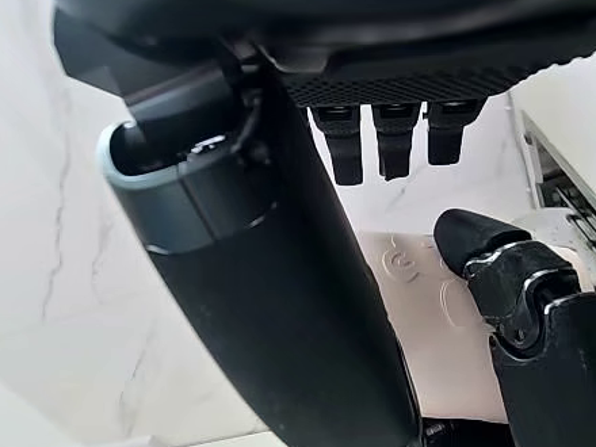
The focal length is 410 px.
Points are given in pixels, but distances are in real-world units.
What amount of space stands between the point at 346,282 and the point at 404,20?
0.047 m

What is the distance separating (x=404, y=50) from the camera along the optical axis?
0.058m

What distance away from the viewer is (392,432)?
0.091 meters

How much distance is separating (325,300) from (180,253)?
0.027 meters

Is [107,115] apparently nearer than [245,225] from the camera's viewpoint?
No

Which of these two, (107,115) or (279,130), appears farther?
(107,115)

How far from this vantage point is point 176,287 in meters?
0.076

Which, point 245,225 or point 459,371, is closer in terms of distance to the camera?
point 245,225

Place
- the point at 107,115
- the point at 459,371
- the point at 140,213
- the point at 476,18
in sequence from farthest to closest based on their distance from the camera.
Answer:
the point at 107,115, the point at 459,371, the point at 140,213, the point at 476,18

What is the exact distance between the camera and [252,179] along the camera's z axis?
0.067 meters

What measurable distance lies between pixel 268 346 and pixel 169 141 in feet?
0.133

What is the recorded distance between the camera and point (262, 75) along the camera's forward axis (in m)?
0.066

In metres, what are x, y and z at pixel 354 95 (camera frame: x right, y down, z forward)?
(0.011, -0.026, 0.081)

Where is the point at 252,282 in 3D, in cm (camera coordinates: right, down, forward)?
(-0.8, 1.0, 7.2)

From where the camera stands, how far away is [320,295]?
0.076 meters

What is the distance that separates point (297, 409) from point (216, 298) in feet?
0.104

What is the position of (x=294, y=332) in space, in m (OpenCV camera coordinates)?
(-0.001, 0.020, 0.077)

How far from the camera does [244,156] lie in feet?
0.215

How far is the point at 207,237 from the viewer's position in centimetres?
6.9

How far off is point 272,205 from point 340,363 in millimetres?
36

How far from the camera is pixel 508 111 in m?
0.662

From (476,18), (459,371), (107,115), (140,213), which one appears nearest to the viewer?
(476,18)

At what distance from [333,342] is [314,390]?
12mm
